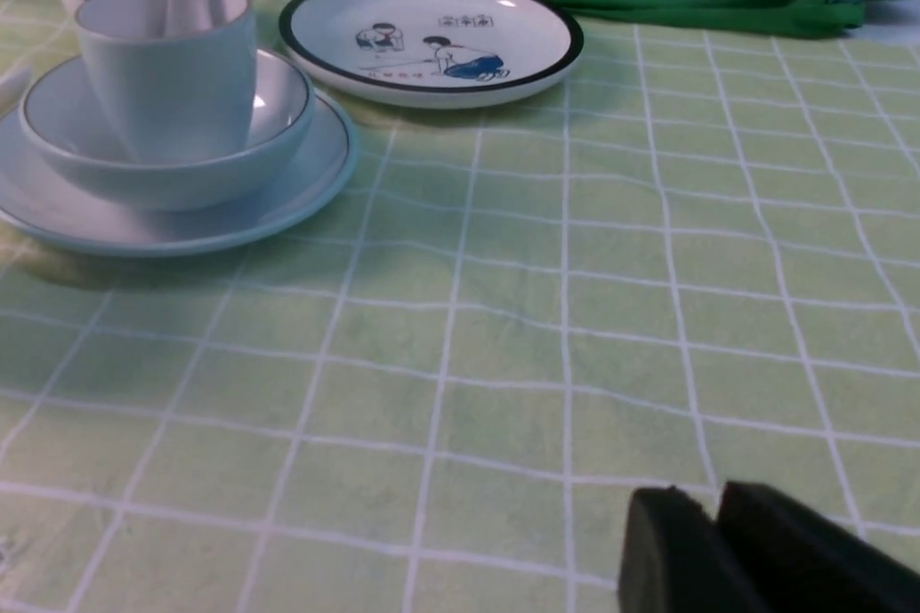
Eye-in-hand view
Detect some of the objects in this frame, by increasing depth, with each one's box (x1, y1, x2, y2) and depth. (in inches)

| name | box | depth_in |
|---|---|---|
| white mug | [75, 0, 256, 164] | 12.8 |
| light blue bowl | [19, 50, 315, 211] | 14.6 |

